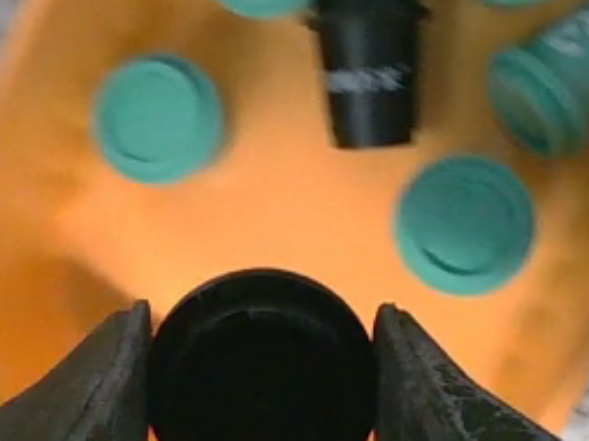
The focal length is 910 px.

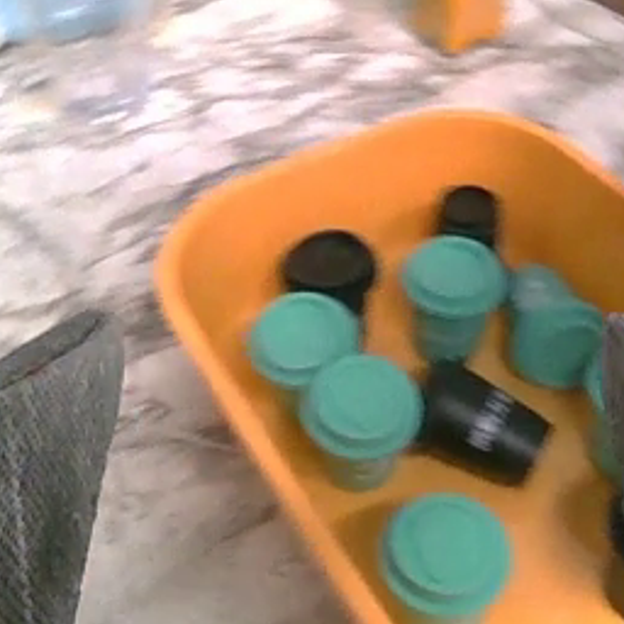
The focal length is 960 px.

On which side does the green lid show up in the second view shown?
right
